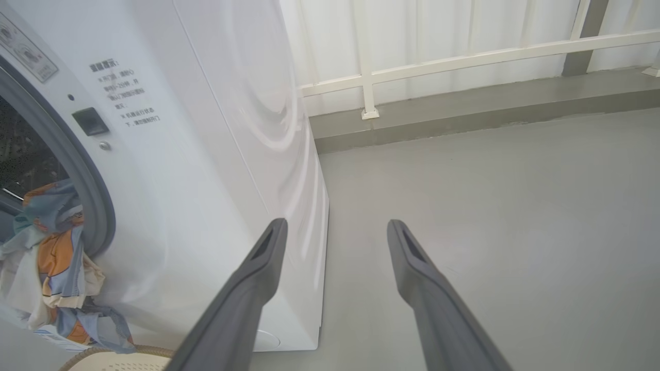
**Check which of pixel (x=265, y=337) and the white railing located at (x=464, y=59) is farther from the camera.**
The white railing located at (x=464, y=59) lies farther out.

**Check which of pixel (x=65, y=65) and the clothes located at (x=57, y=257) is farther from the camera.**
The clothes located at (x=57, y=257) lies farther out.

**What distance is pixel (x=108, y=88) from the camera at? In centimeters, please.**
About 16.8 cm from the camera.

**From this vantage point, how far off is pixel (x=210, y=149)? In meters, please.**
0.206 m or so.

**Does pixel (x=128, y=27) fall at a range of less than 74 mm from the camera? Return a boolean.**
False

